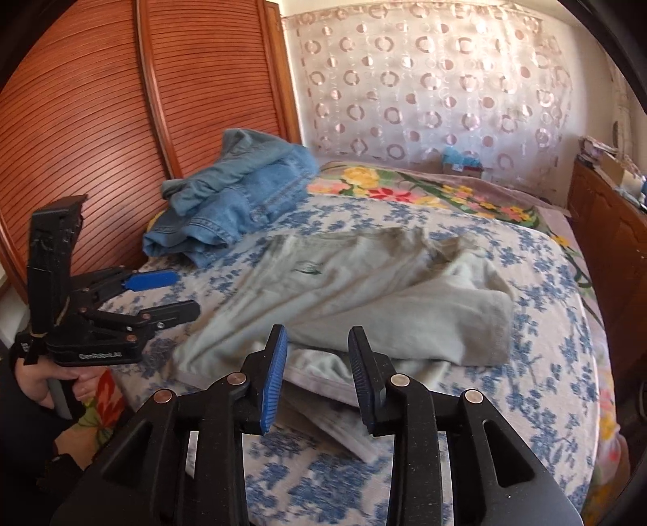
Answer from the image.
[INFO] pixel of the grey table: Not found.
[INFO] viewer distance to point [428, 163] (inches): 70.5
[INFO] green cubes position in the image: No green cubes visible.
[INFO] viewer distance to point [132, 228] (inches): 28.4
